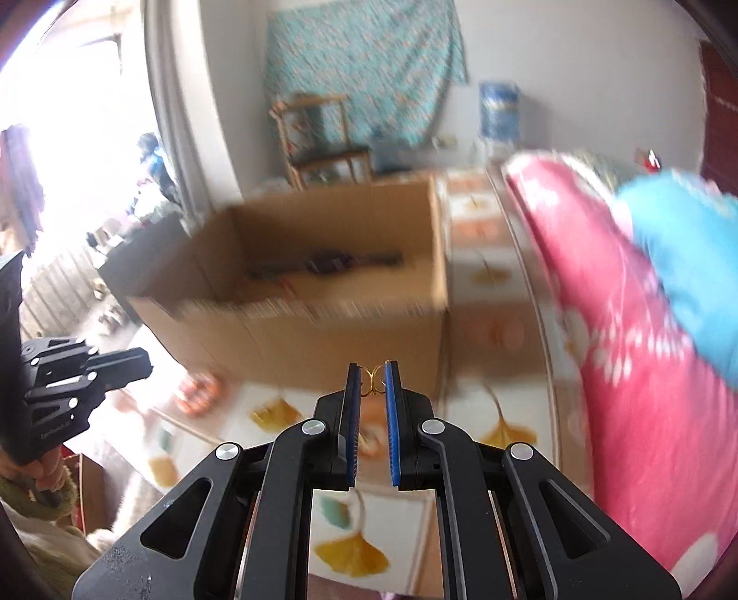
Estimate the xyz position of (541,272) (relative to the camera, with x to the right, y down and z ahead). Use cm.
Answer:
(20.6, -4.0, 31.3)

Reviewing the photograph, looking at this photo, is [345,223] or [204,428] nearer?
[204,428]

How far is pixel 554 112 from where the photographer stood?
1285mm

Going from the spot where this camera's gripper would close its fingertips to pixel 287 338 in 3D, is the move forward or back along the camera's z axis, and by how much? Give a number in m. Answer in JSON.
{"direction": "forward", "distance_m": 0.061}

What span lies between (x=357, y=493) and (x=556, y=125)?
2145mm

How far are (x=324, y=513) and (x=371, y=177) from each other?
4.670 ft

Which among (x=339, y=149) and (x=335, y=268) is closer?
(x=335, y=268)

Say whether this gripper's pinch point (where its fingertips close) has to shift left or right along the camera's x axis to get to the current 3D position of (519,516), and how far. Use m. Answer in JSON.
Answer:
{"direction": "right", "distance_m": 0.034}

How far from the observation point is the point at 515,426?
191 millimetres

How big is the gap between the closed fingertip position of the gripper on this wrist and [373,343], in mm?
53

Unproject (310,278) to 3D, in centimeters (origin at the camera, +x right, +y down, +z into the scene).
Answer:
(-9.1, -3.4, 37.5)

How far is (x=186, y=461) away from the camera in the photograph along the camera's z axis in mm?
196

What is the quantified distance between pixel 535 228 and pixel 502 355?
31.0 cm

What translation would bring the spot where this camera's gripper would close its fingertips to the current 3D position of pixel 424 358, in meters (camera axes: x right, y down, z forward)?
(0.030, 0.000, 0.056)

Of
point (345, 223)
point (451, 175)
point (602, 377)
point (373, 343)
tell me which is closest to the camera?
point (373, 343)

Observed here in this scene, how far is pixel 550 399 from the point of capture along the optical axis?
0.650ft

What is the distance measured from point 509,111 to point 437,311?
5.627ft

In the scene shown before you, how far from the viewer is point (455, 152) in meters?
1.67

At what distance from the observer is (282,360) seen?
0.21 meters

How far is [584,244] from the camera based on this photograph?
0.32 m

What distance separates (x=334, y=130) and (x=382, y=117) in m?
0.34

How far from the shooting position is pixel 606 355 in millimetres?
219

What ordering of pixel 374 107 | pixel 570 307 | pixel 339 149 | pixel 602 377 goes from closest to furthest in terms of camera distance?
pixel 602 377
pixel 570 307
pixel 339 149
pixel 374 107

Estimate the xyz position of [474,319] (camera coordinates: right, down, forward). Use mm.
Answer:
(100, 16, 282)

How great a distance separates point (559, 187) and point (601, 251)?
21.1 cm

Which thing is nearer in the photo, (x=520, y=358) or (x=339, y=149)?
(x=520, y=358)

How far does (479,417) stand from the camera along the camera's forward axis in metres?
0.21
